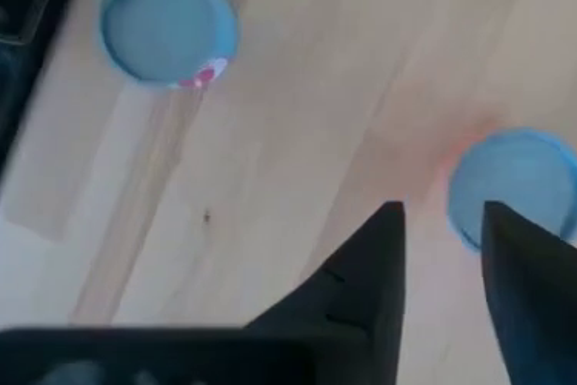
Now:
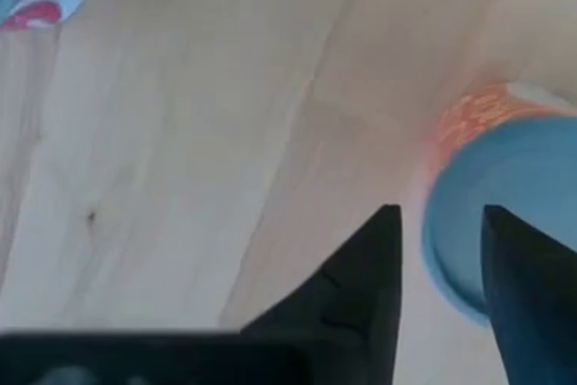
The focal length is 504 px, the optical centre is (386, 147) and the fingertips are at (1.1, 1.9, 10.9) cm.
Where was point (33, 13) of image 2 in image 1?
[202, 76]
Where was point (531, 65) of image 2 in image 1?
[512, 106]
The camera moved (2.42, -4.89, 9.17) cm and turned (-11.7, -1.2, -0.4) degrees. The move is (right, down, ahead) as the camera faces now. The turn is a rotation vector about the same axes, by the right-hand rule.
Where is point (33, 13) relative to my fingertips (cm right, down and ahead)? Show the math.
Match in image 1: (202, 76)
Lens distortion: small
Without the rotation = (202, 76) rotated by (11.7, 1.2, 0.4) degrees = (206, -34)
Shift in x = 206 − 33 = 173 px
Pixels from centre = 206 − 386 = -180 px
Depth = (focal length × move right − pixels from centre × move ahead) / shift = (504 × 2.42 − (-180) × 9.17) / 173 = (1219.68 − (-1650.6)) / 173 = 2870.28 / 173 = 16.6 cm
Right of the camera ≈ -11.8 cm
Down from the camera ≈ -4.5 cm
Offset = (right, down, depth) − fingertips = (-11.8, -4.5, 16.6) − (1.1, 1.9, 10.9) = (-12.9, -6.4, 5.7) cm
If I closed now, would that point be between the fingertips? no
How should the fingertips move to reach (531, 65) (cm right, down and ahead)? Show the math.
Match in image 1: (512, 106)
Lens distortion: small
Without the rotation = (512, 106) rotated by (11.7, 1.2, 0.4) degrees = (529, 0)
Shift in y = 0 − 65 = -65 px
Pixels from centre = 0 − 147 = -147 px
Depth = (focal length × move down − pixels from centre × move ahead) / shift = (504 × (-4.89) − (-147) × 9.17) / (-65) = (-2464.56 − (-1347.99)) / (-65) = -1116.57 / (-65) = 17.2 cm
Right of the camera = (x − centre x) × depth / focal length = (531 − 386) × 17.2 / 504 = 4.9 cm
Down from the camera = (y − centre y) × depth / focal length = (65 − 147) × 17.2 / 504 = -2.8 cm
Offset = (right, down, depth) − fingertips = (4.9, -2.8, 17.2) − (1.1, 1.9, 10.9) = (3.8, -4.7, 6.3) cm
If I closed now, would that point be between the fingertips? no
